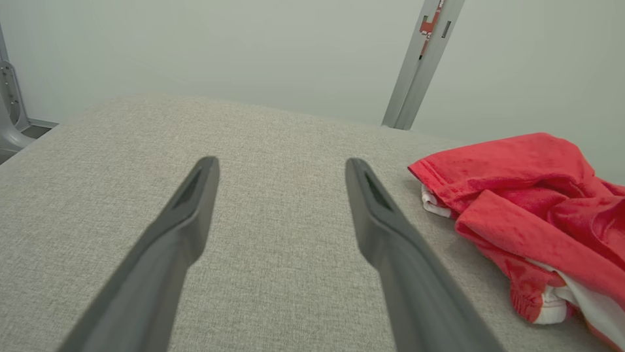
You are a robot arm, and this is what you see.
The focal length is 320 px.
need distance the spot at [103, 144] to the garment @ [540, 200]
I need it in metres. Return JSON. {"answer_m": 0.403}
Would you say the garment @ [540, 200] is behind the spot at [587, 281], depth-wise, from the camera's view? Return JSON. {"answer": true}
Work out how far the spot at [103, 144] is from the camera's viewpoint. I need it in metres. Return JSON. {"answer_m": 0.316}
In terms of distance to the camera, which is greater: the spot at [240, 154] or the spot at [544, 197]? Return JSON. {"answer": "spot at [240, 154]"}
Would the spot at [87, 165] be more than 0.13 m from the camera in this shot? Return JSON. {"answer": true}
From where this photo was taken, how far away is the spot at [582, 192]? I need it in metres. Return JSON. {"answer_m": 0.262}
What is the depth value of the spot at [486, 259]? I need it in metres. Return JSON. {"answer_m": 0.288}
